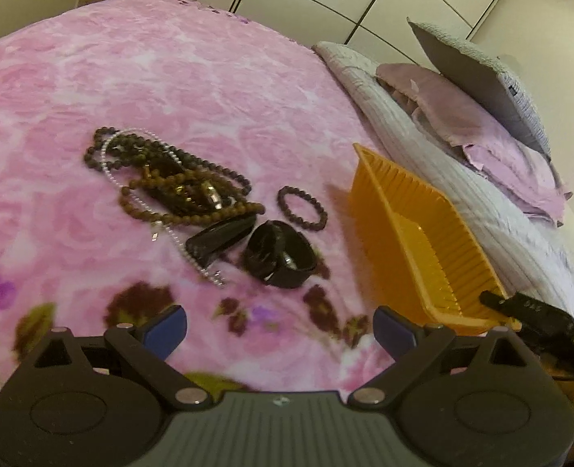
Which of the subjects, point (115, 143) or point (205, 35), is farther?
point (205, 35)

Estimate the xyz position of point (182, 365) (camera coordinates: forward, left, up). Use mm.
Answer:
(150, 58, -73)

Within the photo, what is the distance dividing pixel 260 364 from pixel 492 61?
0.702 m

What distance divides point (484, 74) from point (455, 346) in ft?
2.152

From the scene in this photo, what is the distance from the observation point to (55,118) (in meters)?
0.220

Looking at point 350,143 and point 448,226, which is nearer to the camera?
point 448,226

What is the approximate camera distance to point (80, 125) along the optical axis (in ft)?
0.770

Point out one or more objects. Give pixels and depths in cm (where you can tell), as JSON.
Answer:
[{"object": "thin silver chain", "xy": [182, 244]}, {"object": "pink floral blanket", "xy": [166, 79], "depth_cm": 39.5}, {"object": "small dark bead bracelet", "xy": [301, 208]}, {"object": "chunky black bangle", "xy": [280, 254]}, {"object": "orange tray", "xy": [386, 221], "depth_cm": 29.4}]

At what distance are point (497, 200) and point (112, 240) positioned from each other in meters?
0.563

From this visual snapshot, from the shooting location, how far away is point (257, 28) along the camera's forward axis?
99.8cm

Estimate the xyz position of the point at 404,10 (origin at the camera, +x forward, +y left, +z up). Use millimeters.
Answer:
(1740, -923, 1722)

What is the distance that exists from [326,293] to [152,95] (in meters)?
0.327

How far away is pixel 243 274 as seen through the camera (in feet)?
0.730

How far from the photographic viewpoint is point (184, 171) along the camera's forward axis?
0.777ft

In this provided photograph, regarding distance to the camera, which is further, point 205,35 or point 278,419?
point 205,35

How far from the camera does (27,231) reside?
0.143 metres

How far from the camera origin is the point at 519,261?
13.64 inches

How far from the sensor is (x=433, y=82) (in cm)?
64.0
